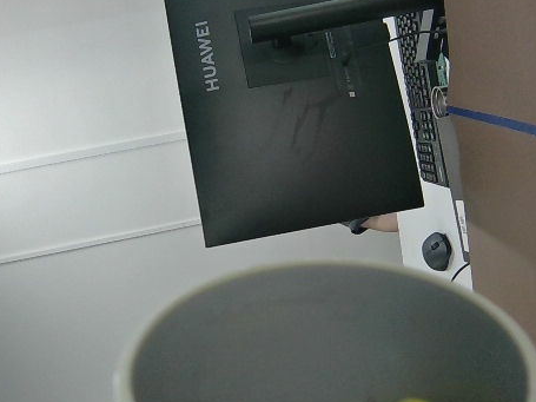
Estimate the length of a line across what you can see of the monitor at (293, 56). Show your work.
True size ≈ 31.4 cm
Opposite edges: (177, 77), (387, 40)
Size in the image = √((387 - 177)² + (77 - 40)²) = 213 px
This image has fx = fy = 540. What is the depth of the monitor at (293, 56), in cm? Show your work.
Depth = focal length × true size / size in the image = 540 × 31.4 / 213 = 79.6 cm
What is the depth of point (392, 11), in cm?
72.8
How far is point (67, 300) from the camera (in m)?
2.645
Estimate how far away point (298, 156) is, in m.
0.769
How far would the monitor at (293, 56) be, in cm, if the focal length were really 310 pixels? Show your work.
Depth = focal length × true size / size in the image = 310 × 31.4 / 213 = 45.7 cm
